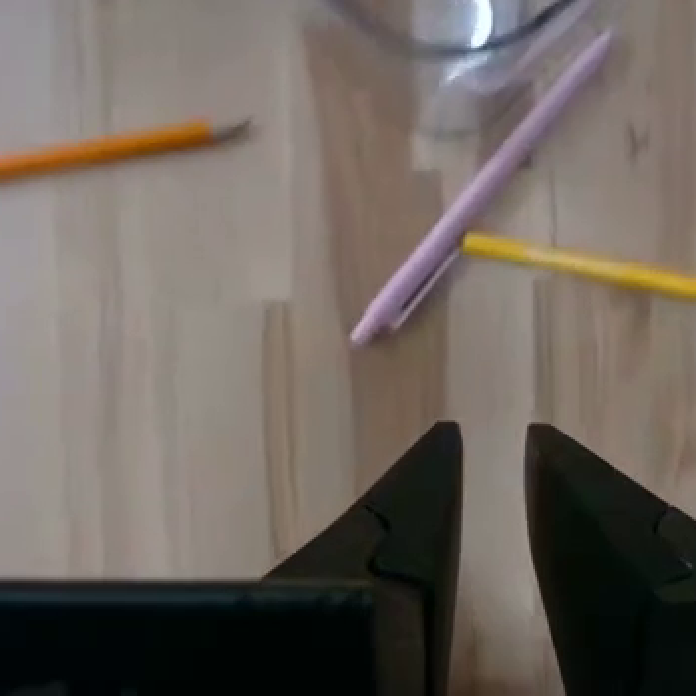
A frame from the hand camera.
[request] If a horizontal line sweeps up the photo from its bottom edge, which would it touch first, the pale lilac pen located at <432, 257> or the orange pencil located at <175, 138>?
[reply] The pale lilac pen.
[request] Suppose a check flags an error unless the orange pencil located at <175, 138> sits left of the gripper from the camera's view. Would the check pass?
[reply] Yes.
[request] Which vertical edge of the frame is the closest one to the yellow pencil located at <494, 247>, right or left?
[reply] Right.
[request] Reading the image from its top edge downward, does the orange pencil located at <175, 138> come before the yellow pencil located at <494, 247>?
[reply] Yes.
